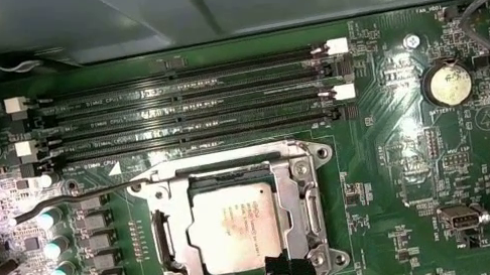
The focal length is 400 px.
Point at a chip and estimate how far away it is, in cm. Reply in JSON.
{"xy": [231, 227], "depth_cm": 19.3}
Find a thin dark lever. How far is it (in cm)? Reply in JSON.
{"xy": [84, 198], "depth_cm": 17.8}
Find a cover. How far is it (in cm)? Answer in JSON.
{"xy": [296, 222], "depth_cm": 19.4}
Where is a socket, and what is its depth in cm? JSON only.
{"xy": [229, 174], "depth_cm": 19.6}
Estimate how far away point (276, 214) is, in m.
0.20
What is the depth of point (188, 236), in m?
0.20
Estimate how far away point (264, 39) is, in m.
0.19
